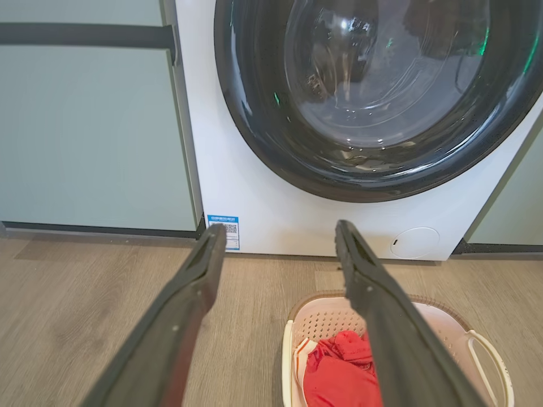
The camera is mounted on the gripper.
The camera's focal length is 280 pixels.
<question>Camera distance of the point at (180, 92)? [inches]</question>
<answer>It's roughly 17.3 inches from the lens.</answer>
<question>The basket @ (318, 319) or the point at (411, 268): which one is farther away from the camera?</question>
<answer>The point at (411, 268), by depth.</answer>
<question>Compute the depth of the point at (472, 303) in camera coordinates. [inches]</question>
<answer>Around 24.4 inches.</answer>
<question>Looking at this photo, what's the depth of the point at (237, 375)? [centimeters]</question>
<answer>The point at (237, 375) sits about 49.8 centimeters away.</answer>
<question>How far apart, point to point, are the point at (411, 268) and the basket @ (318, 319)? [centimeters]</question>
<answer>~35.8 centimeters</answer>
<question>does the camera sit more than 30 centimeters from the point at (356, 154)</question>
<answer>yes</answer>
